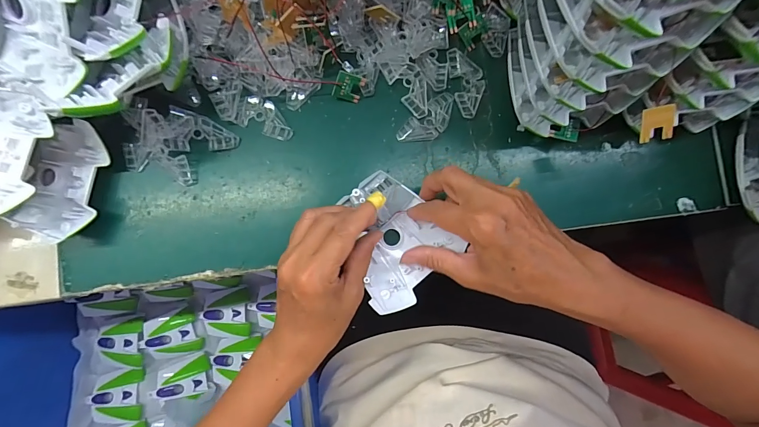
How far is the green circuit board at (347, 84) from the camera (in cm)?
31.8
